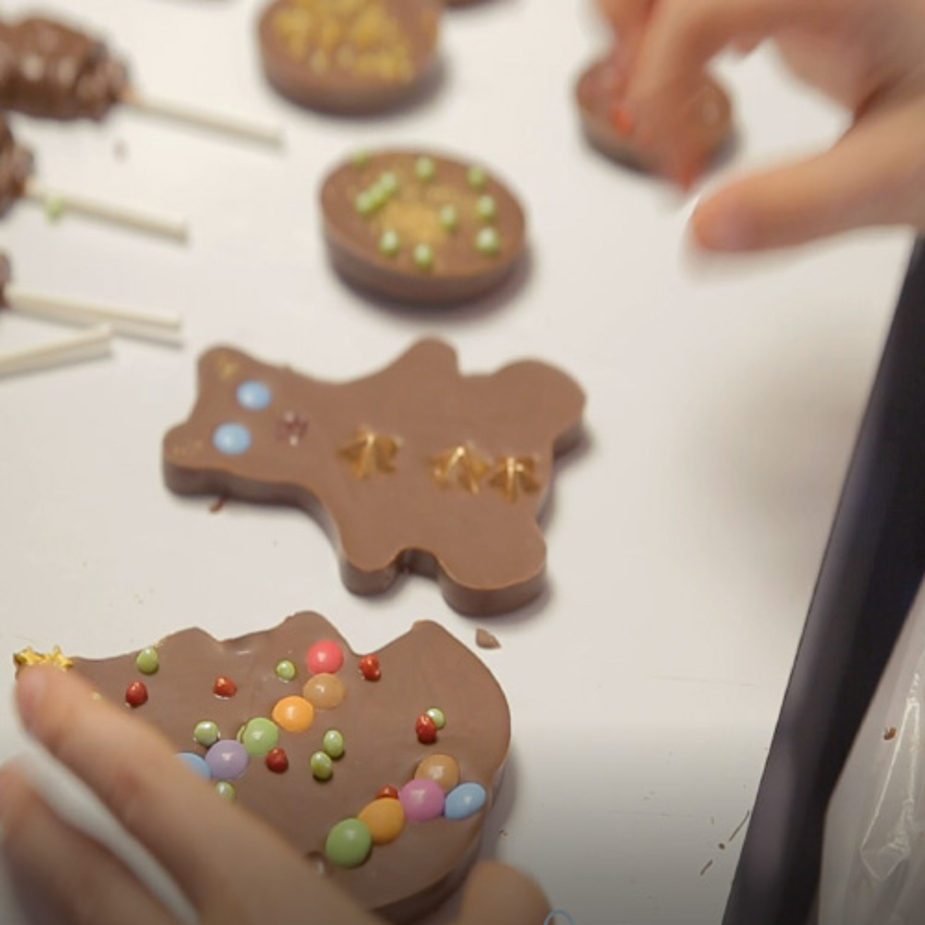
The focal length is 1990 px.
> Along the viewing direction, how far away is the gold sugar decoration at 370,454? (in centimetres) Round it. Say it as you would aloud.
fifty-one centimetres
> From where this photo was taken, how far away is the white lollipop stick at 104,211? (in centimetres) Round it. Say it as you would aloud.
fifty-eight centimetres
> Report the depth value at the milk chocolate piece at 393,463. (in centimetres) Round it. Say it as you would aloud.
fifty-one centimetres
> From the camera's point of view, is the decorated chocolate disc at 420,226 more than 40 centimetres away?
yes
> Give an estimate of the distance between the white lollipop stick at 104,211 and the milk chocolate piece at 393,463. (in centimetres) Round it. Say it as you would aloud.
thirteen centimetres
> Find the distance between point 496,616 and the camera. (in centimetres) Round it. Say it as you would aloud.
fifty centimetres
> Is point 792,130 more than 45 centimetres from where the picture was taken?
yes
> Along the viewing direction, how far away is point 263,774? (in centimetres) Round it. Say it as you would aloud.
forty-five centimetres
